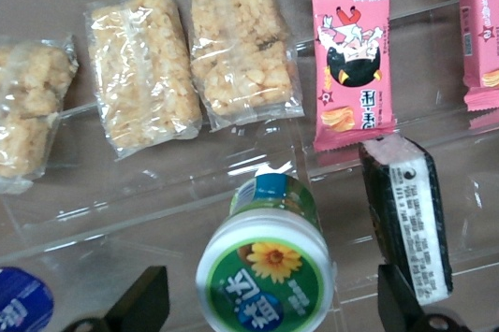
Question: A tight bounding box around the pink packets at pixel column 355, row 47 must grow to also include the green gum. Which side edge has to be pushed outward, the left or right one?
1: right
2: left
Answer: 2: left

Question: Pushing a blind up over this picture from the bottom, which disappears first: the green gum or the pink packets at pixel column 355, row 47?
1: the green gum
2: the pink packets
Answer: 1: the green gum

Question: If this photo were rotated 90 degrees clockwise, would the pink packets at pixel column 355, row 47 be above or below the green gum?
1: below
2: above
Answer: 1: below

Question: Which of the pink packets at pixel column 355, row 47 or the green gum could a straight wire from the camera reach using the shorter length?
1: the pink packets
2: the green gum
Answer: 2: the green gum

Question: Relative to the green gum, does the pink packets at pixel column 355, row 47 belong to the foreground or the background of the shot?
1: the foreground
2: the background
Answer: 2: the background

